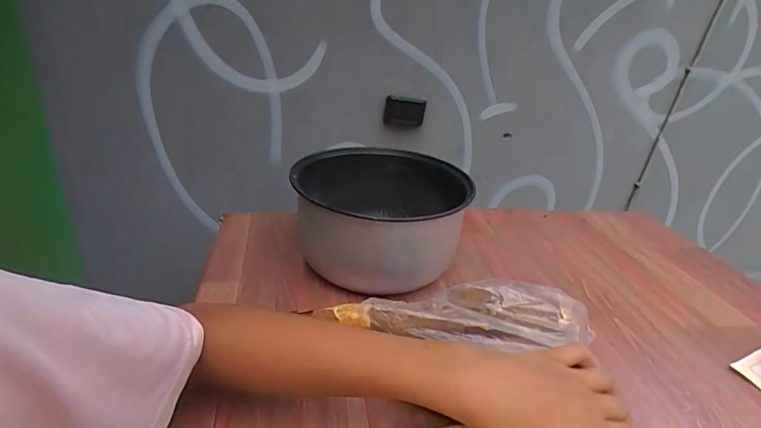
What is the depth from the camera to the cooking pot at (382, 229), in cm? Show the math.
Edge pixels: (293, 188), (476, 188)
Real size across the line of sight ≈ 24.1 cm
Size in the image = 476 - 293 = 183 px
Focal length ≈ 440 px
Distance = focal length · real size / size in the image = 440 · 24.1 / 183 = 57.9 cm
